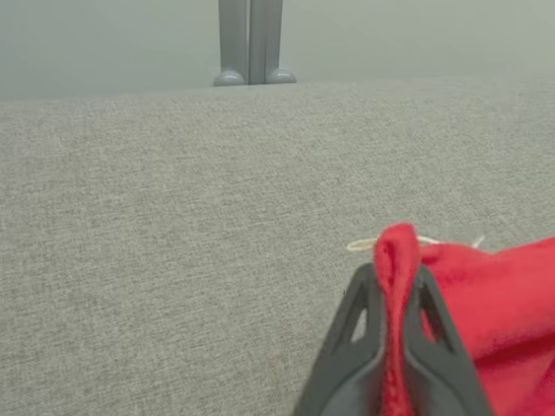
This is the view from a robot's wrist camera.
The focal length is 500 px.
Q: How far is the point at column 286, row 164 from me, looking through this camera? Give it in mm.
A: 273
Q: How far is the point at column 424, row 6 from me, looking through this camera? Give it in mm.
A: 671
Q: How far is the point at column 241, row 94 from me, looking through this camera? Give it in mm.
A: 353
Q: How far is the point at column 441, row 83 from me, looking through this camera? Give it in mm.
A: 400
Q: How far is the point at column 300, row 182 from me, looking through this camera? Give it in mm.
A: 261
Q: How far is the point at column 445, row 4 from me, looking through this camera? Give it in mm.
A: 675
